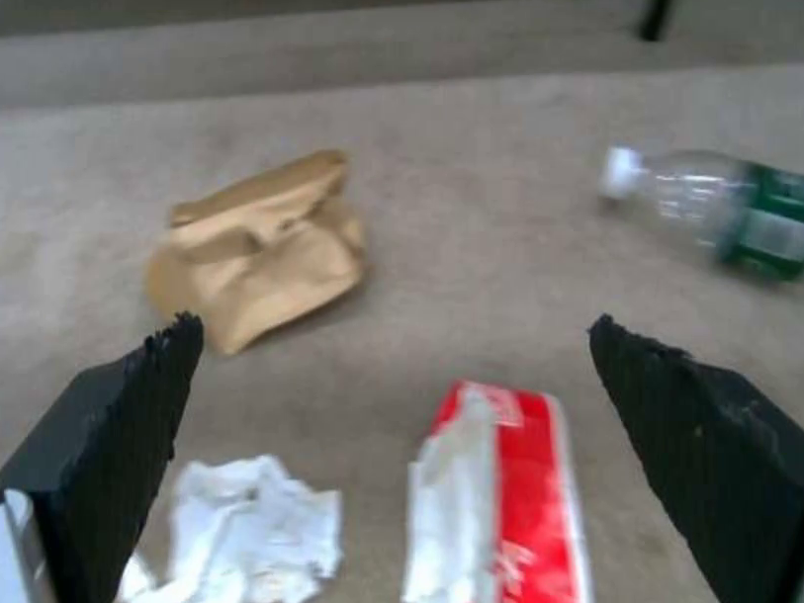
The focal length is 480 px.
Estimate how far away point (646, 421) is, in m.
0.103
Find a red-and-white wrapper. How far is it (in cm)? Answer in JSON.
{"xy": [504, 518], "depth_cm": 26.8}
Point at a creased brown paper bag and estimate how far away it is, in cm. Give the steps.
Location: (257, 250)
Edge pixels: (150, 301), (359, 220)
Span in the image = sqrt((359 - 150)^2 + (301 - 220)^2) = 224 px
Real span ≈ 16.7 cm
Distance from the camera = focal length * real span / span in the image = 480 * 16.7 / 224 = 35.8 cm
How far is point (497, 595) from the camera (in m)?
0.249
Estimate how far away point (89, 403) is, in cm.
8.5
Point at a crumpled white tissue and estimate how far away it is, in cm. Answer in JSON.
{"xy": [230, 542], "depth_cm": 28.7}
